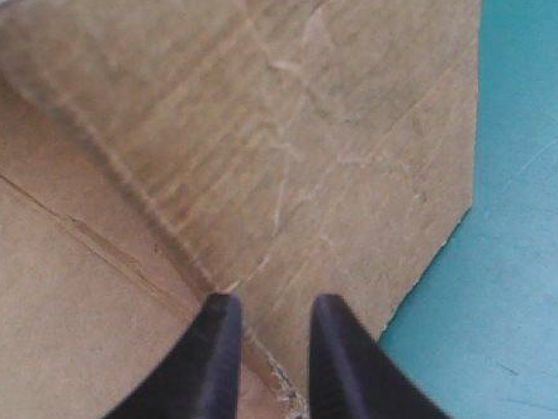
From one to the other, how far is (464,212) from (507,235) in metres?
0.017

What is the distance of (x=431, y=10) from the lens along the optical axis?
125mm

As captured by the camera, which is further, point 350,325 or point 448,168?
point 448,168

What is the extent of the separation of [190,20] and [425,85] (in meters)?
0.076

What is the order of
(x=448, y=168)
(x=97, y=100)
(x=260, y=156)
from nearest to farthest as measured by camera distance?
1. (x=97, y=100)
2. (x=260, y=156)
3. (x=448, y=168)

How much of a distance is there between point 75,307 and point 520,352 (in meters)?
0.179

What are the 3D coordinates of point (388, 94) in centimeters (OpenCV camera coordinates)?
(2.3, -2.4, 13.2)

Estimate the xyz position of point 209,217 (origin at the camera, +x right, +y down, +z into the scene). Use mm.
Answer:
(-12, 1, 107)

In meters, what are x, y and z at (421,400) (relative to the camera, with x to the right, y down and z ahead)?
(0.019, 0.025, 0.085)

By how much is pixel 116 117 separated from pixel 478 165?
18.9cm

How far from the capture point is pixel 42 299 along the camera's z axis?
0.281 metres

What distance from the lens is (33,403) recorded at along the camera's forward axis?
10.33 inches

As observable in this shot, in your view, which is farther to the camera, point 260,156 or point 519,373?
point 519,373

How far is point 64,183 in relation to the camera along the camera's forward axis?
303 mm

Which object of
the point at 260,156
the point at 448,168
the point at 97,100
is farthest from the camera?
the point at 448,168

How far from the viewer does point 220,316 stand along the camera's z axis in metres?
0.107

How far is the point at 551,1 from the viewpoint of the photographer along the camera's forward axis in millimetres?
261

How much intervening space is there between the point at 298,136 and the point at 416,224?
86 millimetres

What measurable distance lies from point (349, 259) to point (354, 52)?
0.212ft

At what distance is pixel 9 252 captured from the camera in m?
0.298

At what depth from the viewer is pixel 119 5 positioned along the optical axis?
0.073 meters

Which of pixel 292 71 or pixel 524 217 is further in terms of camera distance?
pixel 524 217

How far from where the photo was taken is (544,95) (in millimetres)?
246
